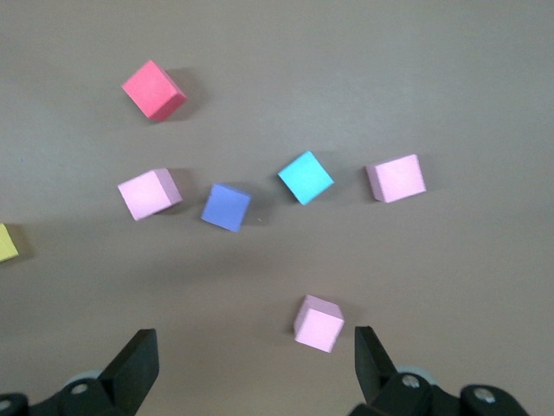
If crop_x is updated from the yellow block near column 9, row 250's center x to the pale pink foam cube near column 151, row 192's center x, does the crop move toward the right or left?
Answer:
Right.
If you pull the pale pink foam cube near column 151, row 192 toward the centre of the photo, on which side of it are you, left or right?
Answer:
Right.
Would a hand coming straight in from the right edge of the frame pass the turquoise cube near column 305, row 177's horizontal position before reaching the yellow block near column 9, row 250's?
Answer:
Yes.
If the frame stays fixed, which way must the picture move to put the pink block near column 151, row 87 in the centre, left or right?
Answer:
Right.
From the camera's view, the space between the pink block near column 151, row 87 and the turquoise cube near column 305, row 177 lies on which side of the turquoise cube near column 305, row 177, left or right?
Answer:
Left.
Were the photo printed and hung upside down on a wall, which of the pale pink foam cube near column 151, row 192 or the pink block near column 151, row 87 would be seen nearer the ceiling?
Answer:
The pale pink foam cube.
